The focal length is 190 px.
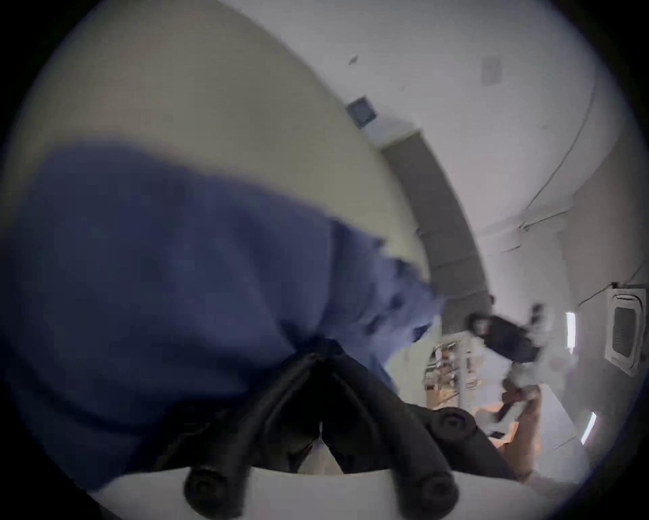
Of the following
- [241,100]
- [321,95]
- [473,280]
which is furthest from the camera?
[473,280]

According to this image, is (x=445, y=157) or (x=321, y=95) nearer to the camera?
(x=321, y=95)

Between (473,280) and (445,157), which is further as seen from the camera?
(445,157)

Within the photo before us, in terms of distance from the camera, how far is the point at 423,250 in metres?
0.813

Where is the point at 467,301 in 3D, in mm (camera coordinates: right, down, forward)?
(631, 179, 682)

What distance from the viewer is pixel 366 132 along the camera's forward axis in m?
0.988

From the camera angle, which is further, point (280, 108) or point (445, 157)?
point (445, 157)

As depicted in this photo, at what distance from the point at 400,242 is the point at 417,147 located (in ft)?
2.651

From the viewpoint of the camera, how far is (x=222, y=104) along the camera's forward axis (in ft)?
0.347

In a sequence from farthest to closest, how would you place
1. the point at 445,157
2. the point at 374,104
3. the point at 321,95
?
the point at 445,157, the point at 374,104, the point at 321,95

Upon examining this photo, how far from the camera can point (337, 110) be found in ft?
1.448

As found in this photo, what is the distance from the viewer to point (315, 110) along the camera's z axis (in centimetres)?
28.3

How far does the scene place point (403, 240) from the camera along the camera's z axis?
0.530 meters

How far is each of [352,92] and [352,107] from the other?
0.312 feet

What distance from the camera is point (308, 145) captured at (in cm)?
20.3

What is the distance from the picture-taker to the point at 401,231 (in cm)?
54.3

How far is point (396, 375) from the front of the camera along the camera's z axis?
242 millimetres

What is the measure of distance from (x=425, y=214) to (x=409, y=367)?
0.761 meters

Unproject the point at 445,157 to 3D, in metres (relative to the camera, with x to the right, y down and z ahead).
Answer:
(1.004, -0.859, 1.239)

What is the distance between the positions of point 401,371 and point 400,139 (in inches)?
47.44

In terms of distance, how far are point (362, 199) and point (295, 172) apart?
17.4 cm

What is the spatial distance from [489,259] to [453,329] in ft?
15.171

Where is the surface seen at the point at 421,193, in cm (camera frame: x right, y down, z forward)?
(49.1, -34.4, 86.3)
